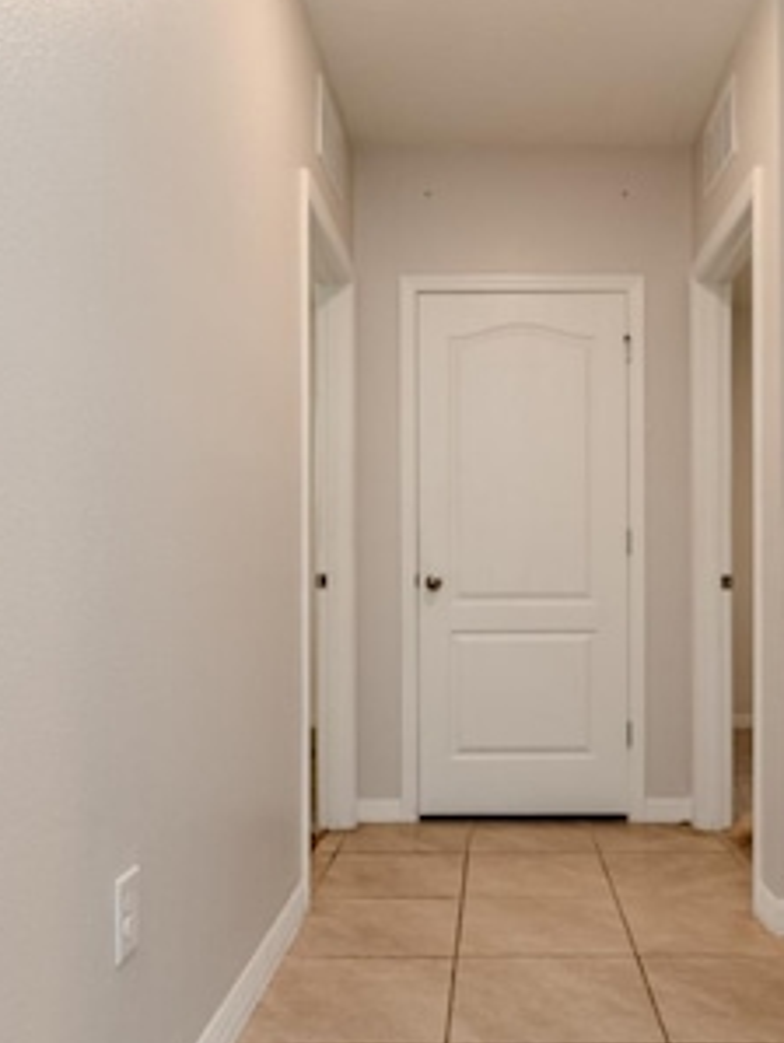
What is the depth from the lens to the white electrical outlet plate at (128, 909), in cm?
144.1
